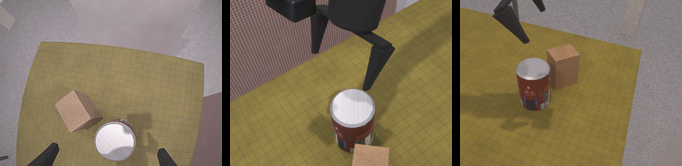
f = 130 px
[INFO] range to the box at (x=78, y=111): 9.4 inches
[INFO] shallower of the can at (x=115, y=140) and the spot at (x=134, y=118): the can at (x=115, y=140)
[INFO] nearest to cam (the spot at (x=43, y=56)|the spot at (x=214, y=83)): the spot at (x=43, y=56)
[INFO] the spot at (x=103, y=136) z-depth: 8.3 inches
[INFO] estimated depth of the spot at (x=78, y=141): 12.7 inches
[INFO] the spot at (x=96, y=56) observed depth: 14.6 inches
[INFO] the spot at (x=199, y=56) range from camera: 48.3 inches
